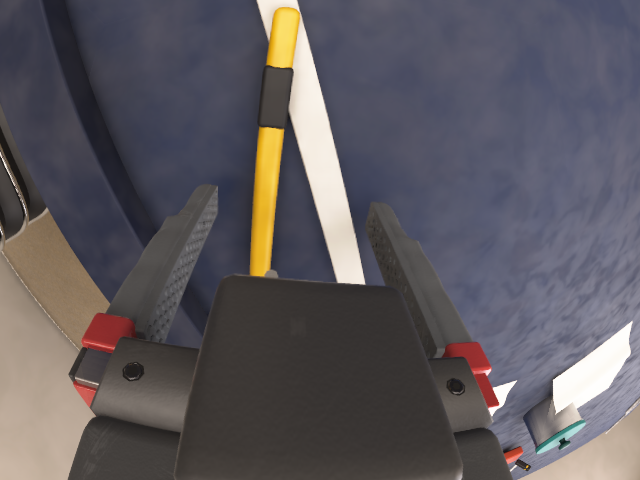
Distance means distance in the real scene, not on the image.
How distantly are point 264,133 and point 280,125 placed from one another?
10 millimetres

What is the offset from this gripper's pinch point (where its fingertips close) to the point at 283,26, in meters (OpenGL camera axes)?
(-0.004, 0.089, 0.034)

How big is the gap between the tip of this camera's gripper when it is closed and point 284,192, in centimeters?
3.1

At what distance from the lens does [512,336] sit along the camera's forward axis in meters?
0.309

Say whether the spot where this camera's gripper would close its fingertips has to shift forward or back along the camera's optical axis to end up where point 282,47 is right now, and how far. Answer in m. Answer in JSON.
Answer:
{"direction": "back", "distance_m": 0.027}

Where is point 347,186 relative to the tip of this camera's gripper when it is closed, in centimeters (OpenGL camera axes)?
(3.1, 1.6, -2.9)

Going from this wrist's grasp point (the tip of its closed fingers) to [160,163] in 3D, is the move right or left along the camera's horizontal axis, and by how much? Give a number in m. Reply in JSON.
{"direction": "left", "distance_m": 0.085}

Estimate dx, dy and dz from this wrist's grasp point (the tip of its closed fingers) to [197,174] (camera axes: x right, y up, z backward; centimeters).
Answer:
(-6.1, 2.3, -1.6)

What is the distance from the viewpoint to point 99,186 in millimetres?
154

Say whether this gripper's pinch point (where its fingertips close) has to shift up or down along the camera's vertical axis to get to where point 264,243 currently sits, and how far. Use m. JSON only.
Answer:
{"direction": "down", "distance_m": 0.020}

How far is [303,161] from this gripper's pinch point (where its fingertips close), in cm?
3.2

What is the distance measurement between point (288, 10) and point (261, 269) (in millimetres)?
160

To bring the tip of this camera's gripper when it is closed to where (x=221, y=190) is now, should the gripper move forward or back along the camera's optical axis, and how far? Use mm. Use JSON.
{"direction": "forward", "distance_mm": 23}

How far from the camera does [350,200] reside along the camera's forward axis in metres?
0.202

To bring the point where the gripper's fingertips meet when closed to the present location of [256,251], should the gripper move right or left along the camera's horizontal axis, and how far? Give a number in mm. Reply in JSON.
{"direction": "left", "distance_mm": 28}

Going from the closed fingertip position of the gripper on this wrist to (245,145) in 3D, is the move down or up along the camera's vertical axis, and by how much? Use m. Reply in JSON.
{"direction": "up", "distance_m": 0.037}

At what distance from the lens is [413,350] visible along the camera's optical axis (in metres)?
0.041

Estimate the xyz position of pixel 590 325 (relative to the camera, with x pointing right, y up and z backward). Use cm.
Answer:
(39.4, -12.4, -33.5)

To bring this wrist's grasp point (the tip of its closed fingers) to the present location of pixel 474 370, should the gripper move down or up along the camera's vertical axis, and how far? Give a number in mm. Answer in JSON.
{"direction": "down", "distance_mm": 53}
